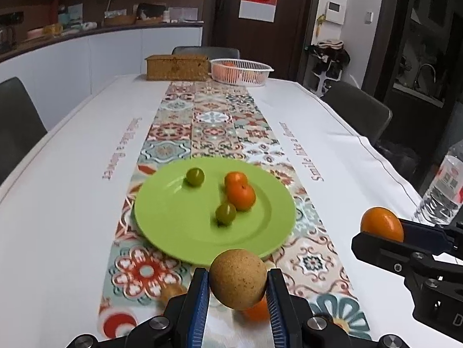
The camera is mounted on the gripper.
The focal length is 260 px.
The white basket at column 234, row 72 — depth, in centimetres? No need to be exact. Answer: 89
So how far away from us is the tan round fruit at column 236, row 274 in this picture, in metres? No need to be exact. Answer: 0.10
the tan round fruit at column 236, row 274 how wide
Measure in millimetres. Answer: 25
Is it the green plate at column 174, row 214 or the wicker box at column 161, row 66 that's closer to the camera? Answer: green plate
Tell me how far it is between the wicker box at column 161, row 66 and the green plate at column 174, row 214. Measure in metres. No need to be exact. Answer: 0.82
